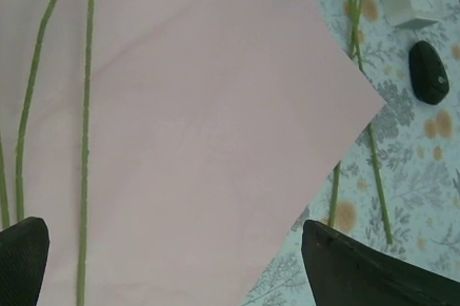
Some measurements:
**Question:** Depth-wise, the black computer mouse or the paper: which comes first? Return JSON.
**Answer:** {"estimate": "paper"}

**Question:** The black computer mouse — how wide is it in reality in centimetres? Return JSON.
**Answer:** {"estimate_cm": 5.0}

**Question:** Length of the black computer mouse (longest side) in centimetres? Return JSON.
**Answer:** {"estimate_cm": 9.6}

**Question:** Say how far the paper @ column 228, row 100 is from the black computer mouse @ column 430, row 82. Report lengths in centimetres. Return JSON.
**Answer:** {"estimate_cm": 35.0}

